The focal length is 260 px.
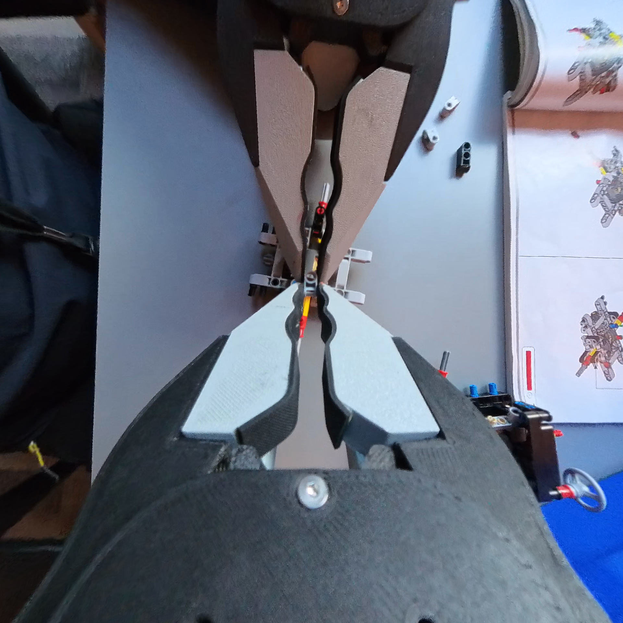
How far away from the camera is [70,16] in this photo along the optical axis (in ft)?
0.812

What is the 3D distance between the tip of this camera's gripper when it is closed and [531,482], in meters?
0.186

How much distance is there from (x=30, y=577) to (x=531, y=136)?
558 mm

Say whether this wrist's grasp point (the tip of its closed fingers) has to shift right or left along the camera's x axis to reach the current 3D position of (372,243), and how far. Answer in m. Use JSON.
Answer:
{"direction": "right", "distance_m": 0.051}

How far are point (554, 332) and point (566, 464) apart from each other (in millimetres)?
107

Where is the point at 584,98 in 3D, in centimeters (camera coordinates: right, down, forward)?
(20.8, -16.2, 19.9)

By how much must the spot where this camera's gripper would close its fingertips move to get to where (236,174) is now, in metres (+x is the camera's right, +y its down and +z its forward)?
(-0.061, -0.099, 0.061)

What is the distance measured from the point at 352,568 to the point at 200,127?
27.7cm

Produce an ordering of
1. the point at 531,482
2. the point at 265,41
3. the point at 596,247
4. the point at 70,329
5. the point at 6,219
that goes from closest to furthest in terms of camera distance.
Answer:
the point at 265,41 < the point at 531,482 < the point at 6,219 < the point at 596,247 < the point at 70,329

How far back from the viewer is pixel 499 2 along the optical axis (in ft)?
0.737

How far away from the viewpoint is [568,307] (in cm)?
21.2

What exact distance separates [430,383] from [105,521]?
8.1 centimetres

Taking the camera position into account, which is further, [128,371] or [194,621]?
[128,371]

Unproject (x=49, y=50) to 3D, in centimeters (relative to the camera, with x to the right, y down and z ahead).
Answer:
(-91.7, -91.4, 91.4)

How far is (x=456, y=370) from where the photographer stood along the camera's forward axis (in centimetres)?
21.2

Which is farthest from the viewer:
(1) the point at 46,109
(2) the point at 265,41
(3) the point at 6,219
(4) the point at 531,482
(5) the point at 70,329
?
(1) the point at 46,109

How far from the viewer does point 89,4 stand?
0.246 metres

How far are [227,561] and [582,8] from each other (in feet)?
1.243

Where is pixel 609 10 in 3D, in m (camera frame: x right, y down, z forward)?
(0.224, -0.226, 0.197)

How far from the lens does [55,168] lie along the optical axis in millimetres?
234

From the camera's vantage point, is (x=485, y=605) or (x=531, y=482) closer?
(x=485, y=605)

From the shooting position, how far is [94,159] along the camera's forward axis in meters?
0.327

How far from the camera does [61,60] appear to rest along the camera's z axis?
914 millimetres

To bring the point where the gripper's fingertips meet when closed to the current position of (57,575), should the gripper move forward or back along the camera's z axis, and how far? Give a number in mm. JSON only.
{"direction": "back", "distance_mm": 110}

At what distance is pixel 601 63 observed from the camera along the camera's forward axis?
7.36 inches

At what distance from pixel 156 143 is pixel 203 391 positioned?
0.762 ft

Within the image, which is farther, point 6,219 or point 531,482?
point 6,219
